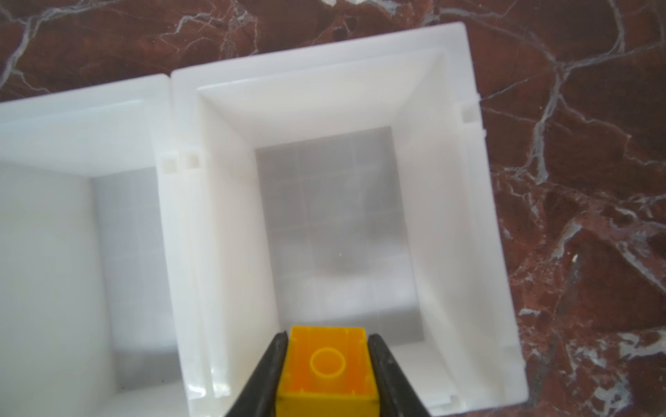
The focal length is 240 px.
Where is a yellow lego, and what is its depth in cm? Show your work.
Position in the image: (327, 385)
Opposite edges: (282, 371), (373, 371)
Size in the image = 373 - 282 = 91 px
Physical size ≈ 2.9 cm
Distance from the camera = focal length * physical size / size in the image = 240 * 2.9 / 91 = 7.6 cm
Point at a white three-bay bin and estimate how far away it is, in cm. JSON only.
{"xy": [234, 200], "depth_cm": 11.6}
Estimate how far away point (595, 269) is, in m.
0.168
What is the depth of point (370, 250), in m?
0.167
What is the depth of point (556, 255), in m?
0.168
